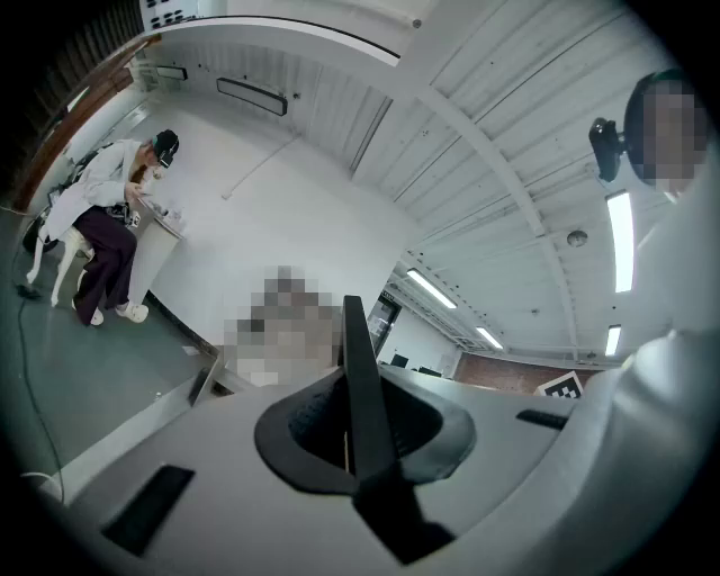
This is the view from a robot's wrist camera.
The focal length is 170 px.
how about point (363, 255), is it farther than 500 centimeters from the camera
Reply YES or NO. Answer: NO
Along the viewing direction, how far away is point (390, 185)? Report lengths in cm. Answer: 193.7 centimeters from the camera.
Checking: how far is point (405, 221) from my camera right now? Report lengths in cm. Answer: About 212.6 centimeters from the camera.
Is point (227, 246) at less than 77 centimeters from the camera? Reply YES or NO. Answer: NO
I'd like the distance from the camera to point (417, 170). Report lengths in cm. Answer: 160.0 centimeters.
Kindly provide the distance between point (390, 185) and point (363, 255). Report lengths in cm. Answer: About 101.4 centimeters, straight-line.
